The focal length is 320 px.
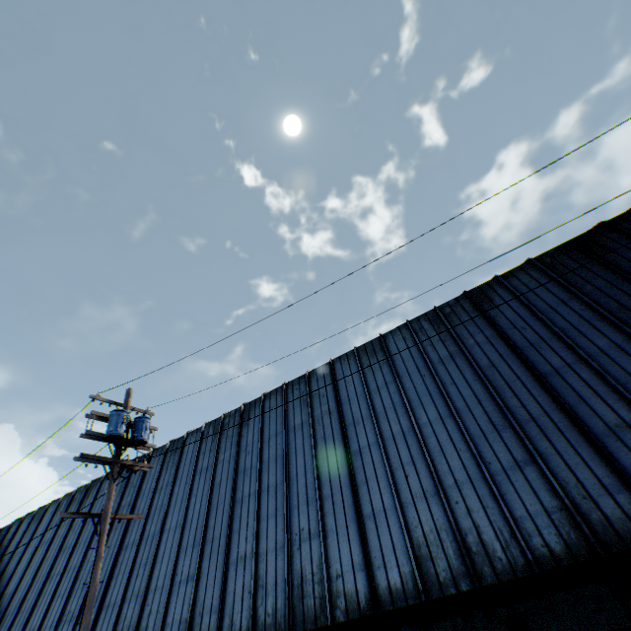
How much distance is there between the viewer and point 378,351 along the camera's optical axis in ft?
49.0

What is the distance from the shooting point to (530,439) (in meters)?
9.39

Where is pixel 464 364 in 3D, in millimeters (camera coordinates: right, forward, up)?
(5733, 12109, -1873)

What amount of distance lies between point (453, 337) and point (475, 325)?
3.28 feet

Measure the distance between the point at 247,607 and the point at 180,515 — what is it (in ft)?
19.7

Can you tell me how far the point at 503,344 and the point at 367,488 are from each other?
7.24 meters

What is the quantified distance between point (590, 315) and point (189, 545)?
59.1ft

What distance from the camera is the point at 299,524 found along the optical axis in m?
11.5

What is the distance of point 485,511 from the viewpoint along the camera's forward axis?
8859 millimetres

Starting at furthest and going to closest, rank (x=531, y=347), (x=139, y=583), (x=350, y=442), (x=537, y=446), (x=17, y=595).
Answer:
(x=17, y=595) > (x=139, y=583) > (x=350, y=442) > (x=531, y=347) > (x=537, y=446)

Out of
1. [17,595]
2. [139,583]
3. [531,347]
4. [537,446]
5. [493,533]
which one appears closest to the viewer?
[493,533]

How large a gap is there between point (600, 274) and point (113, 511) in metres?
26.0

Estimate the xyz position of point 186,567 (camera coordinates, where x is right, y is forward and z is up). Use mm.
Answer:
(-5267, 12914, -10311)

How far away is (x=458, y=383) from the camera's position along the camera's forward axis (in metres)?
11.7

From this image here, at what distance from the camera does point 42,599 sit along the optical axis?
53.5 ft

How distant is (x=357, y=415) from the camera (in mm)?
13234

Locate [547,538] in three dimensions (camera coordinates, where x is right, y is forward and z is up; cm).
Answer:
(578, 785, -555)

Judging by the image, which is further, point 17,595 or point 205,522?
point 17,595

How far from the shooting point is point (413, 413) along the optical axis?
11.9 meters

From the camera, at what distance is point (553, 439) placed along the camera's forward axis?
9094mm

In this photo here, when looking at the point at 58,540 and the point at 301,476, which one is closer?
the point at 301,476

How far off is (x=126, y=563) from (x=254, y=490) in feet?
24.9

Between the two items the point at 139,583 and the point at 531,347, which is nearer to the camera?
the point at 531,347
